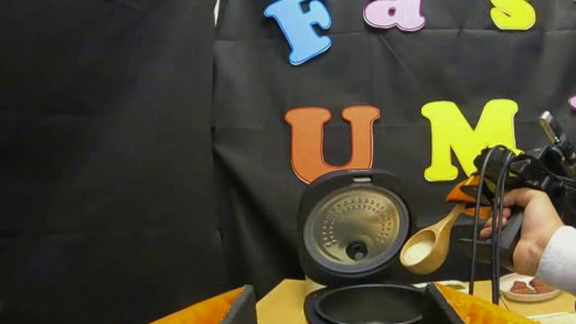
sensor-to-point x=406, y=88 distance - 1090 millimetres
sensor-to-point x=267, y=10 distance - 1210 millimetres
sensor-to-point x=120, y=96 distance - 904 millimetres
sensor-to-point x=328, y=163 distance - 1138 millimetres
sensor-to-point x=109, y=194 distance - 872 millimetres
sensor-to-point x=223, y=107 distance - 1211 millimetres
